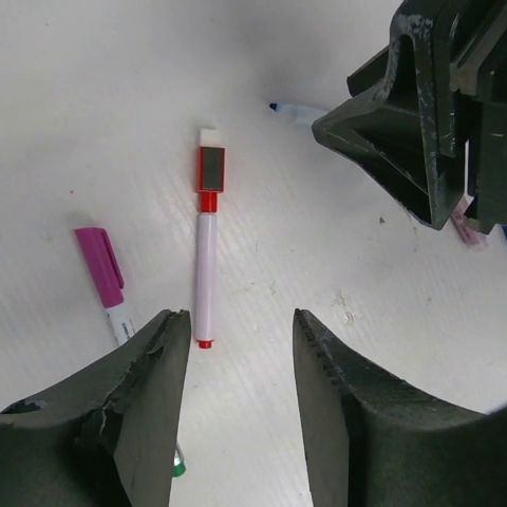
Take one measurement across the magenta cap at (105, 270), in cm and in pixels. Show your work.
True size ≈ 4.0 cm
Edges: (88, 227), (118, 303)
Apparent size = √((118 - 88)² + (303 - 227)²) = 82 px
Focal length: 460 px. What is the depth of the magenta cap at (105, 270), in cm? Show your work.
Depth = focal length × true size / apparent size = 460 × 4.0 / 82 = 22.4 cm
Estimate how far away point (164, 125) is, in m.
0.24
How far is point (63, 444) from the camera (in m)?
0.05
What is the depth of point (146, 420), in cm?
8.9
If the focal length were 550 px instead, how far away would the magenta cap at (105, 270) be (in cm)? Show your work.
Depth = focal length × true size / apparent size = 550 × 4.0 / 82 = 26.8 cm
